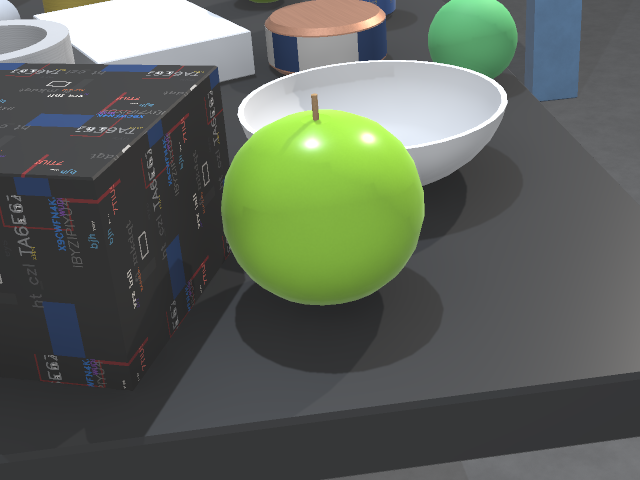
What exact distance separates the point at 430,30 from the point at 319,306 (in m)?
0.28

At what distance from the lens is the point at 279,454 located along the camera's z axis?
0.36 meters

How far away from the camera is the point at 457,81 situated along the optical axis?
0.56 m

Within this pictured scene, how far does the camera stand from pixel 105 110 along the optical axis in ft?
1.30

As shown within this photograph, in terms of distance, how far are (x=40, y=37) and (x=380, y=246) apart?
386mm

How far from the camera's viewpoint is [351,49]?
677 mm

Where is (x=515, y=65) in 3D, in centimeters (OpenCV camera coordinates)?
(69.2, -61.7, 356.8)

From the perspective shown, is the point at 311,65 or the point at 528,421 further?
the point at 311,65

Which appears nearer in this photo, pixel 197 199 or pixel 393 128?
pixel 197 199

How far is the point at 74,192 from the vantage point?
13.38 inches

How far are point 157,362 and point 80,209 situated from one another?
7.8 cm

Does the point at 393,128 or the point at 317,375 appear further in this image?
the point at 393,128

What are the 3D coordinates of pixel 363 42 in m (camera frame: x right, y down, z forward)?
(0.029, -0.133, 0.680)

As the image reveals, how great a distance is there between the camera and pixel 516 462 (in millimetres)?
1698

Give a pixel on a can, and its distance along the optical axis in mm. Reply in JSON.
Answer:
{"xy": [325, 34], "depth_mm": 670}

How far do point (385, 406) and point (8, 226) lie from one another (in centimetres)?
14.7

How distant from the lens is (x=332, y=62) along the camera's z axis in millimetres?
678

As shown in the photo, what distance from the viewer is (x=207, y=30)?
70.0 centimetres
